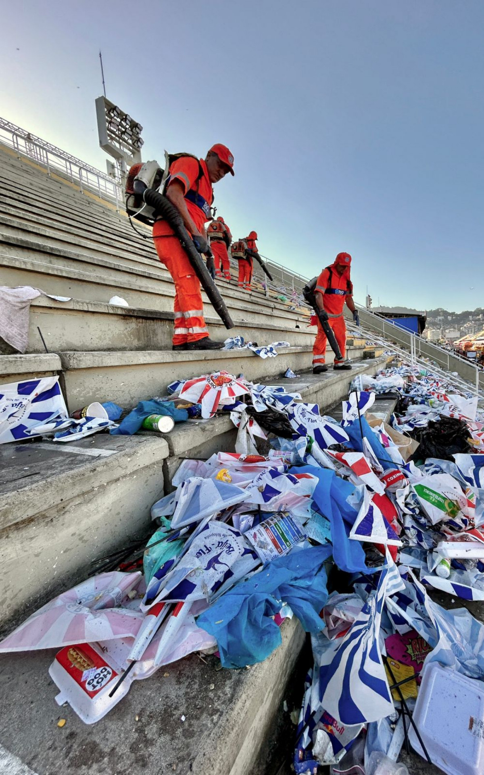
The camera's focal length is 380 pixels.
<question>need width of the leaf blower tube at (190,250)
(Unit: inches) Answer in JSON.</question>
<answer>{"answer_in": 3.2}</answer>
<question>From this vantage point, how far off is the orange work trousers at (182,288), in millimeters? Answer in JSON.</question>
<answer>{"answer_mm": 2887}</answer>
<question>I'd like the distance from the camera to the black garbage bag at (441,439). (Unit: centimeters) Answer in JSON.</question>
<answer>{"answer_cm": 311.3}</answer>
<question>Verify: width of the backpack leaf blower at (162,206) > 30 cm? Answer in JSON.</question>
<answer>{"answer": true}</answer>
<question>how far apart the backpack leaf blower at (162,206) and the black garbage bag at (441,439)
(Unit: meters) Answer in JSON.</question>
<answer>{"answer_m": 2.917}</answer>
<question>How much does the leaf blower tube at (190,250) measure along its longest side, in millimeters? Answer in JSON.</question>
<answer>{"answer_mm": 1236}</answer>
